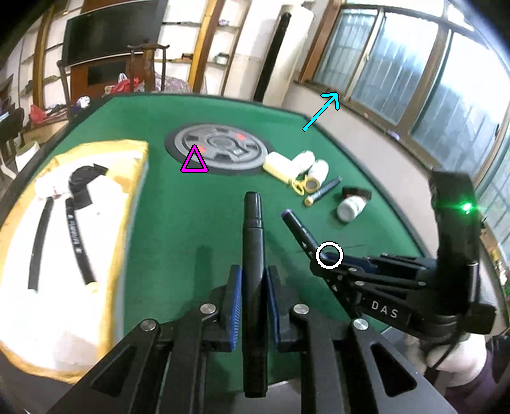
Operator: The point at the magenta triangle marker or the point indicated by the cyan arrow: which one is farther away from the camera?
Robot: point indicated by the cyan arrow
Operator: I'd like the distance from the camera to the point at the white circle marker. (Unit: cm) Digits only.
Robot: 19.3
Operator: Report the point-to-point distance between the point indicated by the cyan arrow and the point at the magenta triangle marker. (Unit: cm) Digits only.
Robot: 169.4
